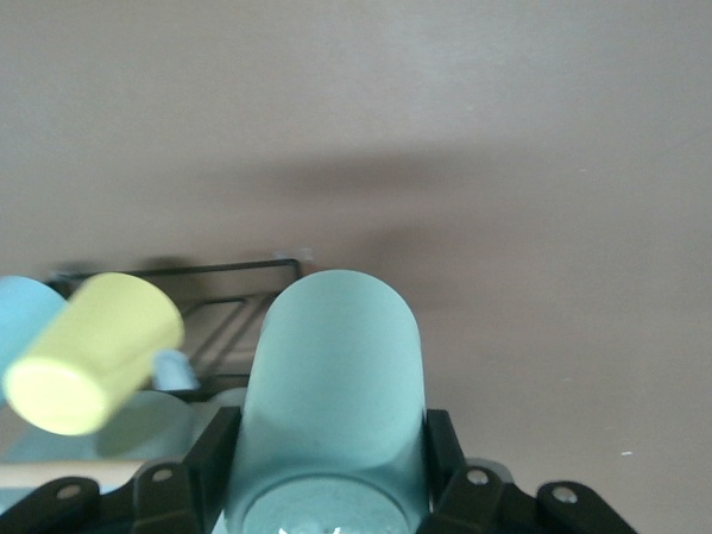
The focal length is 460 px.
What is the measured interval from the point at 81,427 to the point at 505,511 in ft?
0.828

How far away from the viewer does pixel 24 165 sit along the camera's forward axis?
15.16 inches

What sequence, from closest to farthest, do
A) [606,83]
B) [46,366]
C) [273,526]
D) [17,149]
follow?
[273,526] < [46,366] < [606,83] < [17,149]

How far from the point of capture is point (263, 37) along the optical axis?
1.097 feet

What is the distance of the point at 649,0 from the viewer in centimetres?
30.2

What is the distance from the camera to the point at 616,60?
31.6 cm

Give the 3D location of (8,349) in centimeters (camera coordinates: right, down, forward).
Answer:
(-21.8, 5.2, 29.2)

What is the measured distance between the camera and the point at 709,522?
436 mm

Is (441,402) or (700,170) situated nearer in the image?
(700,170)

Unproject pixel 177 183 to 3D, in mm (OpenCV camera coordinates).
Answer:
(-145, -68, 377)

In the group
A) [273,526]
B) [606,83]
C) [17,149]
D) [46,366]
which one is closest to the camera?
[273,526]

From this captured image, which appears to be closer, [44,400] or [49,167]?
[44,400]

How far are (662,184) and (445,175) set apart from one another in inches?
6.47

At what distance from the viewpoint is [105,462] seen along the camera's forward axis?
262mm

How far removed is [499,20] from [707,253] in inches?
9.57

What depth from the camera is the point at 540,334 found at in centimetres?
38.9

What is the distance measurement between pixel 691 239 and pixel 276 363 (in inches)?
14.03

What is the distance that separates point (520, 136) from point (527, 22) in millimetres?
77

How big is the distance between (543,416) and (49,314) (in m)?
0.408

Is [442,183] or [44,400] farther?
[442,183]

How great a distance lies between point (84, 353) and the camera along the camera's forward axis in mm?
260

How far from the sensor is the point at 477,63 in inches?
12.82

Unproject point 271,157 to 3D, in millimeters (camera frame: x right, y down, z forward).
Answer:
(-66, -86, 362)
